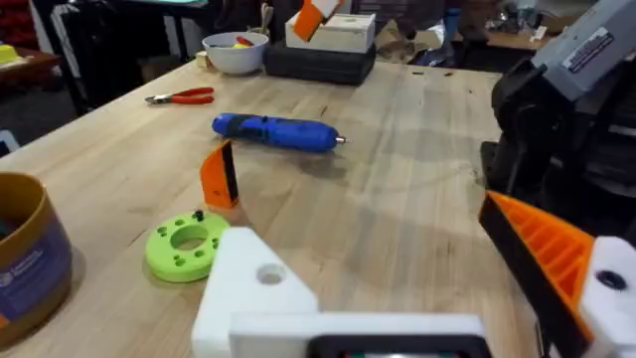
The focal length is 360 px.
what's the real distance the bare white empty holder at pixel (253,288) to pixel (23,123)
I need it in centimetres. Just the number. 346.4
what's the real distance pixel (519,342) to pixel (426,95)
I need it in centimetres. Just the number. 54.3
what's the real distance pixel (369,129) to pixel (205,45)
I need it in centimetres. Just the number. 45.0
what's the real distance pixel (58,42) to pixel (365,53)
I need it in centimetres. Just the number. 248.4
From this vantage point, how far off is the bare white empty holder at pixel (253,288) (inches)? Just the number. 5.0
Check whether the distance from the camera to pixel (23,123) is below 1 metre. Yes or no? No
